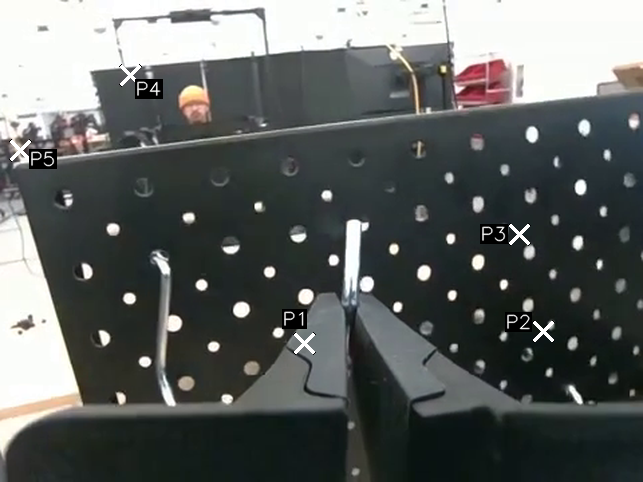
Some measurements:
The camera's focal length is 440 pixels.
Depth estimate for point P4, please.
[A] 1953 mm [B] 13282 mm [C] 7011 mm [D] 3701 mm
[D] 3701 mm
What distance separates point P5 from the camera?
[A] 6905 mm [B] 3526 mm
[B] 3526 mm
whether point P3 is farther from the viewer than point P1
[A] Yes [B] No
[A] Yes
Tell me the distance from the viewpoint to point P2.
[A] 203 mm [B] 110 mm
[A] 203 mm
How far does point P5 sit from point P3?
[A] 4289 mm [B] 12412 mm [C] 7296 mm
[A] 4289 mm
